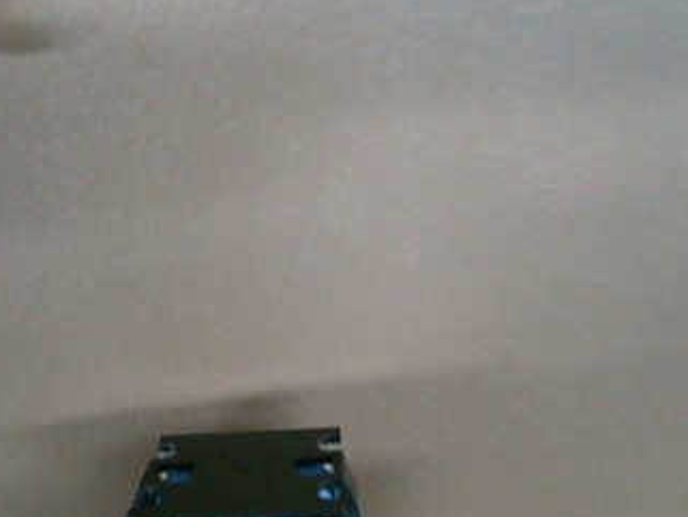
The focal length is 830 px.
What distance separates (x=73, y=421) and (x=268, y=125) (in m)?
0.07

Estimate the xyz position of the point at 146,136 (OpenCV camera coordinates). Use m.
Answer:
(-0.034, -0.021, 0.142)

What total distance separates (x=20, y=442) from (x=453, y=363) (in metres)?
0.09

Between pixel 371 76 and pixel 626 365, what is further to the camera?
pixel 626 365

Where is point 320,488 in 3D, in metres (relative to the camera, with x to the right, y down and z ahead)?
(-0.004, 0.035, 0.125)

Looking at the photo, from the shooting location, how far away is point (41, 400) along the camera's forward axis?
15.5cm

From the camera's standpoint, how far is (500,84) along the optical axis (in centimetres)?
14.7

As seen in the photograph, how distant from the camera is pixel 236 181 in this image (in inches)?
5.77

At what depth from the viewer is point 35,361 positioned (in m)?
0.15

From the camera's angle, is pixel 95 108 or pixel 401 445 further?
pixel 401 445

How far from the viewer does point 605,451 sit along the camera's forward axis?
17.3 cm

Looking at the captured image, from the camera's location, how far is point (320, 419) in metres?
0.16

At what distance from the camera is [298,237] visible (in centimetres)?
15.1

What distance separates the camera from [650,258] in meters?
0.16

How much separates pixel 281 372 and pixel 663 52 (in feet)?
0.30

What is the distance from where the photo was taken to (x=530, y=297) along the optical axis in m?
0.16

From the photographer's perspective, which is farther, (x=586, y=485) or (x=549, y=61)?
(x=586, y=485)

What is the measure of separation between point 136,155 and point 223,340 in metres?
0.04

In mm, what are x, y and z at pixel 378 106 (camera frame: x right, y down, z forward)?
(6, -26, 145)

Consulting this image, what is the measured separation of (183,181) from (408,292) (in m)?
0.05
